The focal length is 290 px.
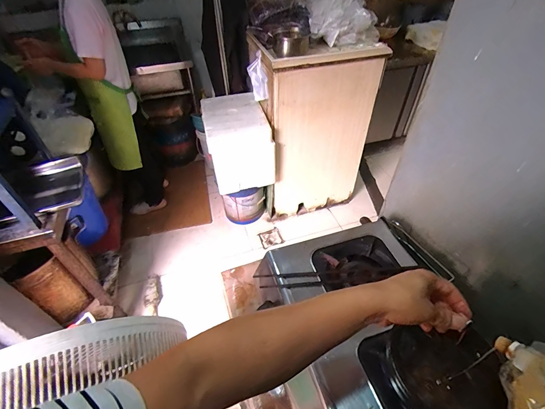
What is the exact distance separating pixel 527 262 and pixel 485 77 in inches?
12.72

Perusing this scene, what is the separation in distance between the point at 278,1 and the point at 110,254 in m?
1.45

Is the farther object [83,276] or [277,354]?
[83,276]

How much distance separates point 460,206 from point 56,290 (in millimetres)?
1352

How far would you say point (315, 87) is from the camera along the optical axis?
1.36 meters

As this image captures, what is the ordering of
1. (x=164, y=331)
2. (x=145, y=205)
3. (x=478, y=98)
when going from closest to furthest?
(x=164, y=331)
(x=478, y=98)
(x=145, y=205)

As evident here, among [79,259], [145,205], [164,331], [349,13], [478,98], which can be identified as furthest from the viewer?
[145,205]

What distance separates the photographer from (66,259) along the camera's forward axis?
1068 millimetres

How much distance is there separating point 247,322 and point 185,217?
181.6cm

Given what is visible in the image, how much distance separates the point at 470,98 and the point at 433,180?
7.30 inches

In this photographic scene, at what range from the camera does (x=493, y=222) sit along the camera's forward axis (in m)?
0.55

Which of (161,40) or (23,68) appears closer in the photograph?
(23,68)

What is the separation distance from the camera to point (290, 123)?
4.782 ft

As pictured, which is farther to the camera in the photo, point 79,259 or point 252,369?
point 79,259

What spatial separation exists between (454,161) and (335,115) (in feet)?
3.16

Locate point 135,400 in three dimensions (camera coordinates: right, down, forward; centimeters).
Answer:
(-11.5, 16.4, 24.5)

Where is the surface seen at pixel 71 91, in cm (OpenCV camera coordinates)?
(-87.0, -48.9, 126.4)

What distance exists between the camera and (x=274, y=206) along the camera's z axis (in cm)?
188.9

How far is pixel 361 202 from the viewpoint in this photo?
81.12 inches

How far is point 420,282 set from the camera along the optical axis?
0.35m

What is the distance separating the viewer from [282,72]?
1275mm

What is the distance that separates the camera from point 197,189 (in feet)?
6.90

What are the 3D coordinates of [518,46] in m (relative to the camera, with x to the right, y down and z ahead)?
(0.369, -0.237, 0.439)
